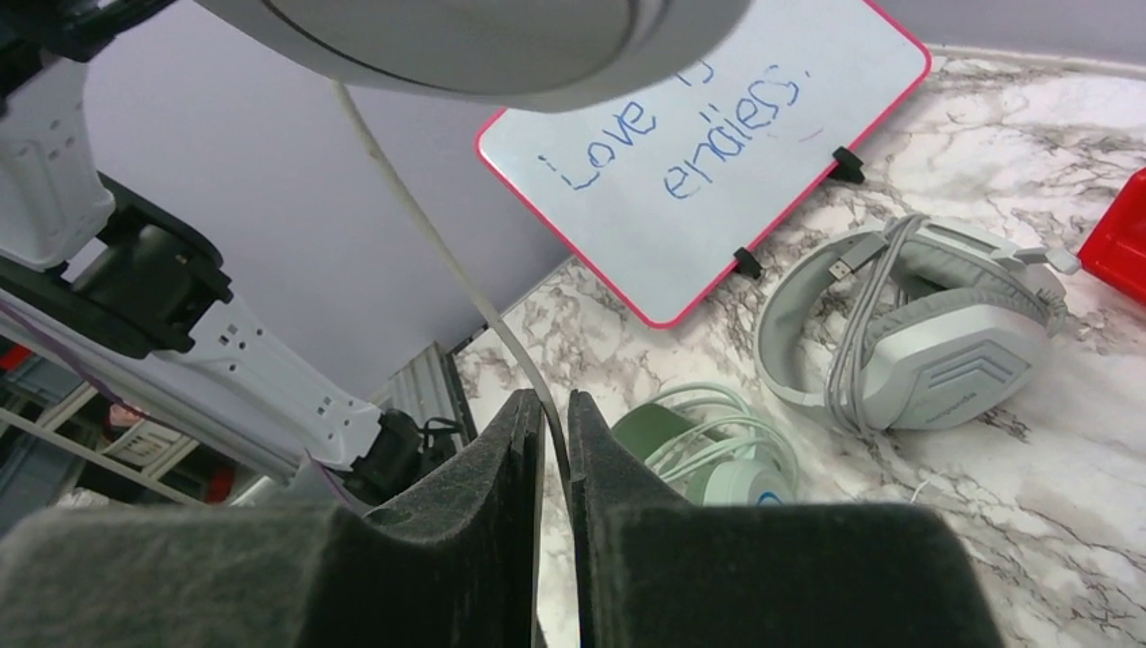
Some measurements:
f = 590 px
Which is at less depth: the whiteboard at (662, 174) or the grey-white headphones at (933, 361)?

The grey-white headphones

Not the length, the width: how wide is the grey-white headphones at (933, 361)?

206 millimeters

